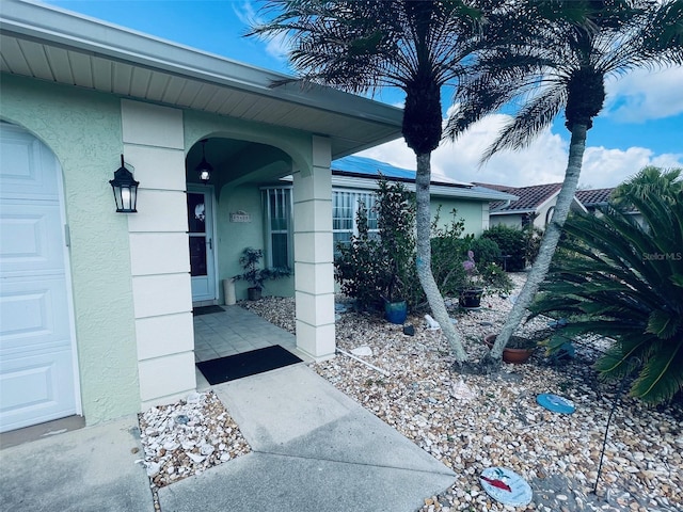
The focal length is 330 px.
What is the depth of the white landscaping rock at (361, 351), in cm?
444.9
